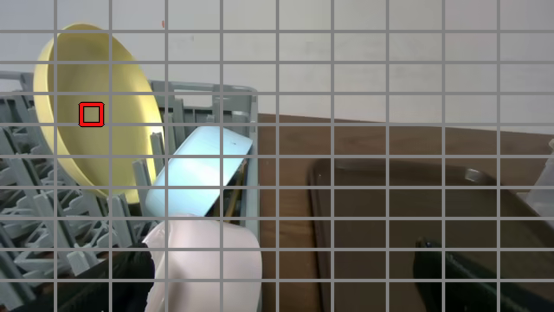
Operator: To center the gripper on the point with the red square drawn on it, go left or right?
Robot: Left
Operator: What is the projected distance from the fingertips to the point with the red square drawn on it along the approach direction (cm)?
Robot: Approx. 20.2 cm
